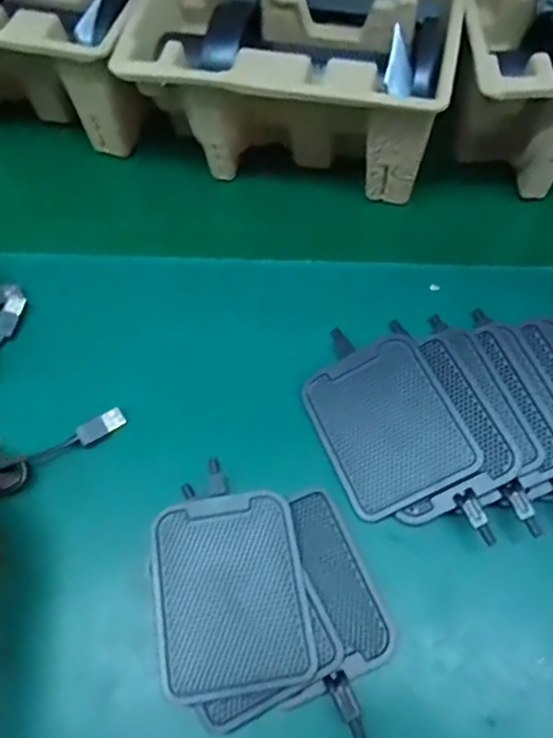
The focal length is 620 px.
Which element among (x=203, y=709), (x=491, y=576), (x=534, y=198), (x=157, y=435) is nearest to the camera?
(x=203, y=709)

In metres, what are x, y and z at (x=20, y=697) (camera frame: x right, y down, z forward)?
(-0.136, 0.174, 0.328)

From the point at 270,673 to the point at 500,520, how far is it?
155 mm

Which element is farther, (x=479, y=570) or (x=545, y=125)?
(x=545, y=125)

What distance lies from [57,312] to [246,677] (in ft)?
0.867

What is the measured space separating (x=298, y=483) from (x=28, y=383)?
18.9 cm

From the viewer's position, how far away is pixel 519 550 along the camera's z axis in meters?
0.352

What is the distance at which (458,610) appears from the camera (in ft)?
1.118

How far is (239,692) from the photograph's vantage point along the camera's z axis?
1.015ft

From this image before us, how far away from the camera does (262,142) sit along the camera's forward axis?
509 mm

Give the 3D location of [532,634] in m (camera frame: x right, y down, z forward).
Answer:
(0.137, 0.142, 0.335)

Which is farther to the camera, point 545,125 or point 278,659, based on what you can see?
point 545,125

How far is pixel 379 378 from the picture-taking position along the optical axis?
1.266 ft

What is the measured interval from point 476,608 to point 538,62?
33.1 centimetres

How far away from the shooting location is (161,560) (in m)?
0.336

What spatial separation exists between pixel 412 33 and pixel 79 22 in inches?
9.54

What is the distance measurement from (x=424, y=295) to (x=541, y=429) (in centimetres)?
12.1

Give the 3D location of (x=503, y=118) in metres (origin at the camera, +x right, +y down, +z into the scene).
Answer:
(0.156, -0.172, 0.421)

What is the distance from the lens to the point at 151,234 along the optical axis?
1.738ft

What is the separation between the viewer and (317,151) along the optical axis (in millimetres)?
479

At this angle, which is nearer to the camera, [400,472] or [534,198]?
[400,472]

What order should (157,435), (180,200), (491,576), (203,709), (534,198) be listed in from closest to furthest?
(203,709), (491,576), (157,435), (534,198), (180,200)

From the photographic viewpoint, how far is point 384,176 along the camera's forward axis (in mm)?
449
